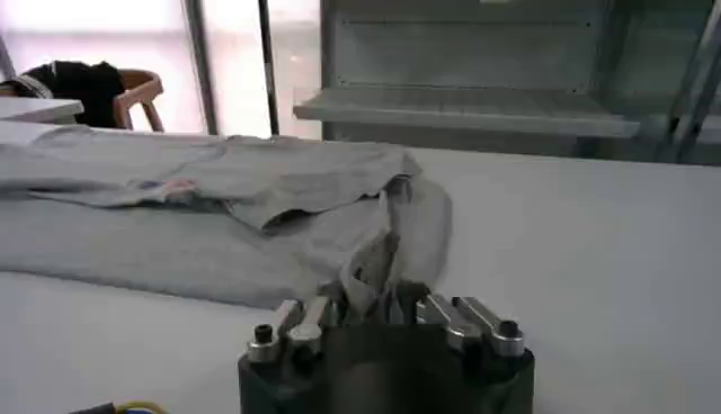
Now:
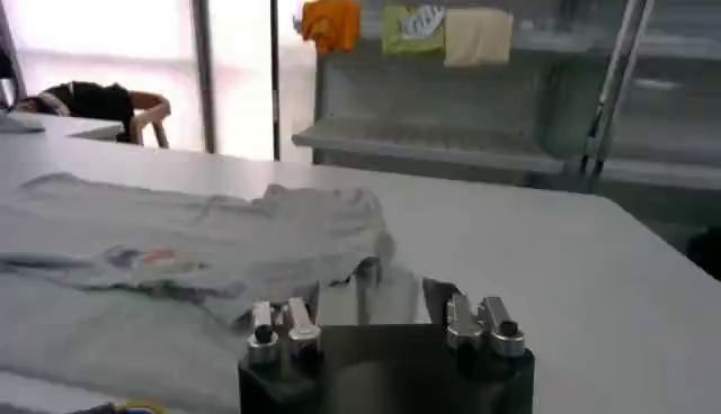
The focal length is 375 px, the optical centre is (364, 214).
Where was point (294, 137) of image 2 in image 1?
[297, 109]
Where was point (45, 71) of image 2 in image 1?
[31, 52]
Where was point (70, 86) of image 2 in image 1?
[52, 66]
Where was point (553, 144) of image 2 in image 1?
[619, 101]
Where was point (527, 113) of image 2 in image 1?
[582, 64]
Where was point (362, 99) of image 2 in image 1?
[377, 60]
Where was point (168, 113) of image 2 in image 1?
[161, 91]
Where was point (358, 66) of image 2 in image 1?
[371, 20]
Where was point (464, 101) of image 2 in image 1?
[502, 55]
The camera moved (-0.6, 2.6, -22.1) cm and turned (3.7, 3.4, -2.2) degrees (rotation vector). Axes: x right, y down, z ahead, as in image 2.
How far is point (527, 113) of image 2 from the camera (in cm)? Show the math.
Same point in image 1: (582, 64)
Lens distortion: small
Corrected for the turn = (582, 64) rotated by (-3.7, -3.4, 2.2) degrees = (554, 103)
Shift in x = 554 - 527 = 27 px
Pixels from centre = 554 - 364 = 190 px
Depth = (focal length * move right - pixels from centre * move ahead) / shift = (375 * (-0.6) - 190 * (-22.1)) / 27 = (-225 - (-4199)) / 27 = 3974 / 27 = 147.2 cm
